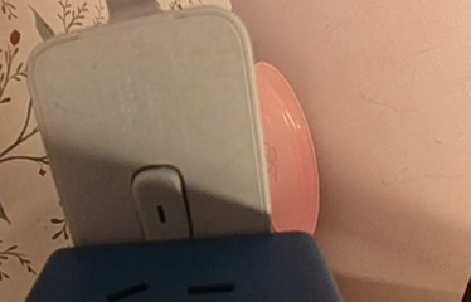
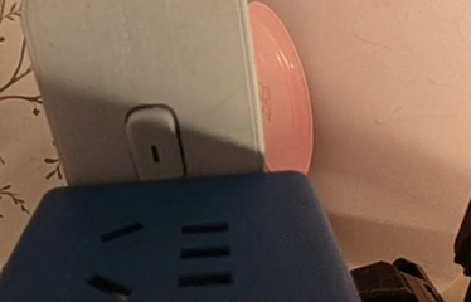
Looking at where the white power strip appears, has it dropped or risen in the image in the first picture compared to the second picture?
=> dropped
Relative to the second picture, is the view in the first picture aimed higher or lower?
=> higher
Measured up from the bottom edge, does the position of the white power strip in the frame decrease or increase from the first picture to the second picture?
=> increase
